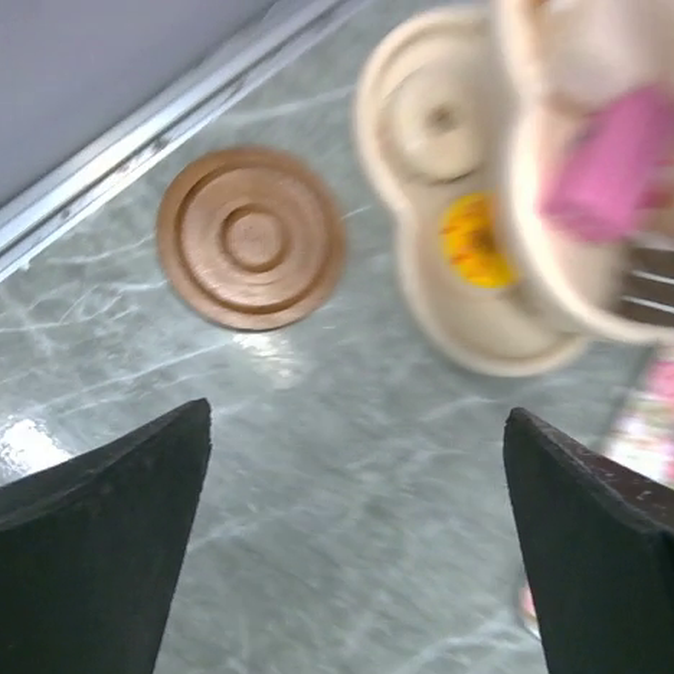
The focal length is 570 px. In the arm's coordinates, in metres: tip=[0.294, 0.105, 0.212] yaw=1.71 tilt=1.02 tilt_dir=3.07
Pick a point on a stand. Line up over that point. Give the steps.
Stand: at (523, 196)
Spot straight below the gripper: (262, 411)
Offset right in the picture: about 0.090 m
Offset up in the picture: about 0.093 m
Picture right, in the arm's axes = (cos(yaw), sin(yaw)) = (cos(1.71), sin(1.71)) = (-0.139, 0.990)
Picture up, in the arm's axes = (-sin(yaw), cos(yaw)) = (-0.990, -0.139)
Move = offset right * picture right + offset up * picture up = 0.090 * (-0.139, 0.990) + 0.093 * (-0.990, -0.139) = (-0.105, 0.076) m
Target = tip + move = (0.294, 0.105) + (-0.105, 0.076) = (0.189, 0.181) m
Length of the move = sqrt((-0.105)^2 + 0.076^2) = 0.130 m
Already lined up (within 0.02 m)? 0.130 >= 0.02, so no
